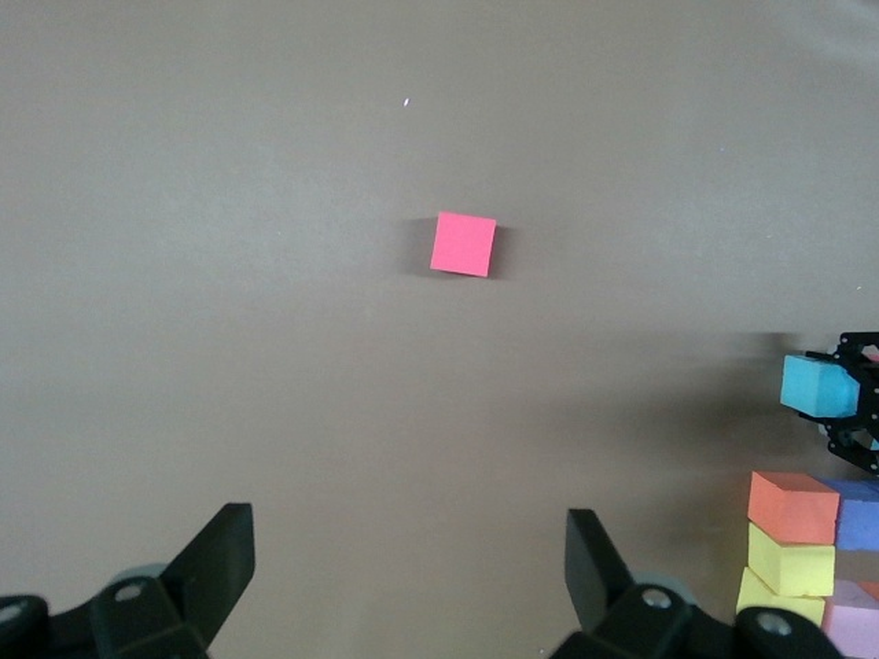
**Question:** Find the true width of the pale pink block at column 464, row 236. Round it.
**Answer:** around 6 cm

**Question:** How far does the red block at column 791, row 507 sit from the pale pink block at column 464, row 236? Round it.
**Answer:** around 46 cm

